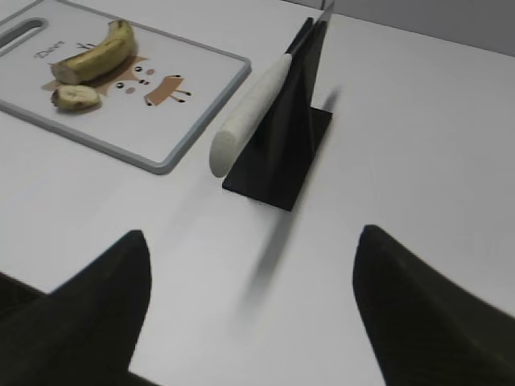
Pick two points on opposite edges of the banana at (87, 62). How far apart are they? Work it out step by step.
Physical span: about 11.4 cm
Edge pixels: (62, 82), (133, 29)
Span in the image = sqrt((133 - 62)^2 + (82 - 29)^2) = 89 px
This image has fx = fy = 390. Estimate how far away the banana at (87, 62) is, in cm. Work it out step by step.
Depth = focal length * physical span / span in the image = 390 * 11.4 / 89 = 50.0 cm
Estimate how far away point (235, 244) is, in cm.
37.1
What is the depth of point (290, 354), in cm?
31.3
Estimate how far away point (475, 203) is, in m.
0.410
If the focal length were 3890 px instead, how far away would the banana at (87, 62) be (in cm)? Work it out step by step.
Depth = focal length * physical span / span in the image = 3890 * 11.4 / 89 = 498.3 cm
